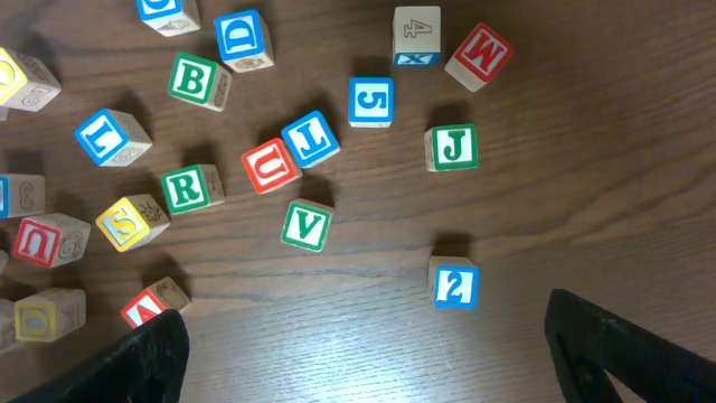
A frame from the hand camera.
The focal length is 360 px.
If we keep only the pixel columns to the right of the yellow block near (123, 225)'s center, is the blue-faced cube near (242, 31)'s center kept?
yes
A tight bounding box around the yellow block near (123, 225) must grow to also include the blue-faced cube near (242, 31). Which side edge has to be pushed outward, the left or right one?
right
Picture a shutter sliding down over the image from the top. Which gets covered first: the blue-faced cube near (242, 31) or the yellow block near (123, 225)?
the blue-faced cube
